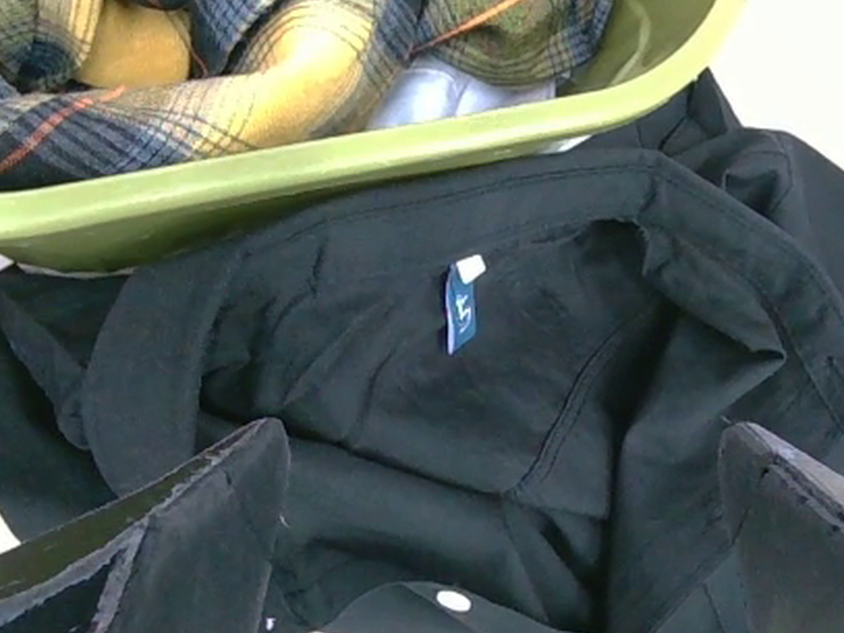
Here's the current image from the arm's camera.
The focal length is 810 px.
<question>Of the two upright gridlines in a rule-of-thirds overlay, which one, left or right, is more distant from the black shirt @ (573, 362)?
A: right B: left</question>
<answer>B</answer>
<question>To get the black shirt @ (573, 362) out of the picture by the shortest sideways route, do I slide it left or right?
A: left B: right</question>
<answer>B</answer>
